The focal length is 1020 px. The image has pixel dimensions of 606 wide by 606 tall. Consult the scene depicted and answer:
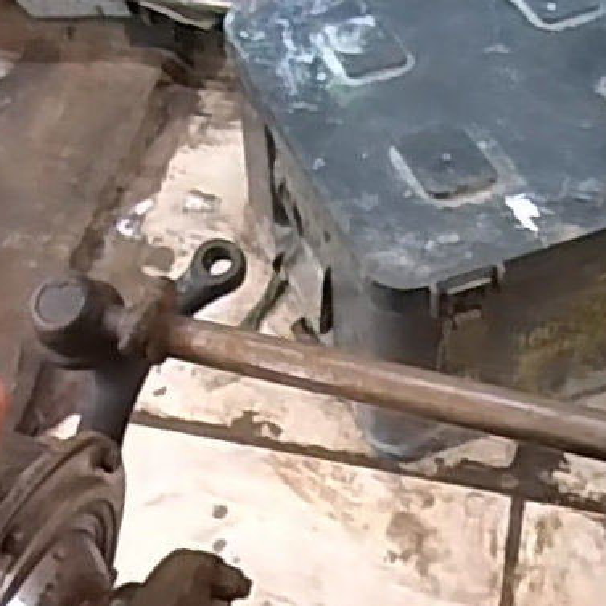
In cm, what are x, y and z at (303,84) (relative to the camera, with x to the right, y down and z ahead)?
(0.0, -17.6, 81.0)

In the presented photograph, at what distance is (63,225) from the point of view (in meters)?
0.985

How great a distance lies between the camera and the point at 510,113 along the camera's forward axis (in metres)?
0.781

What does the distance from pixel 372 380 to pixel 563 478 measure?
0.404 meters

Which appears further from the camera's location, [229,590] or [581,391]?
[581,391]

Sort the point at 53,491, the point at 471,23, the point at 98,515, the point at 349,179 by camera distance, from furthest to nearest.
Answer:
the point at 471,23
the point at 349,179
the point at 98,515
the point at 53,491

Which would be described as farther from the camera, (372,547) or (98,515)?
(372,547)

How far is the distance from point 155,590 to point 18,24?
3.117 feet

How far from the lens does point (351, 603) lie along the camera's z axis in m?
0.774

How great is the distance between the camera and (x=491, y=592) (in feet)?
2.532

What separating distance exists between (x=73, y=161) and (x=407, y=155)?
1.400 feet

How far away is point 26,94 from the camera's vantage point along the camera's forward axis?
111.6cm

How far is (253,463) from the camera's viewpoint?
2.764 feet

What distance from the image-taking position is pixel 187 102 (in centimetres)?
113.3

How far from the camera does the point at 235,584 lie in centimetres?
44.7

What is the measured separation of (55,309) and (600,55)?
0.511 meters

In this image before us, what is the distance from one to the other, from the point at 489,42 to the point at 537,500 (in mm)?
368

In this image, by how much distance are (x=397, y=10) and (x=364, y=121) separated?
14.0cm

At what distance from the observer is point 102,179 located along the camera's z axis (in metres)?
1.027

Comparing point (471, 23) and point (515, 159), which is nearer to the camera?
point (515, 159)

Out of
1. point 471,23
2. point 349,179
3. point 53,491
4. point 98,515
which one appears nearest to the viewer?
point 53,491

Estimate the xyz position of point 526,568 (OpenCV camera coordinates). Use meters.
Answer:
(0.165, 0.196, 0.784)

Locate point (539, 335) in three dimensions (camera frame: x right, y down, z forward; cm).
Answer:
(17.7, 2.3, 77.8)
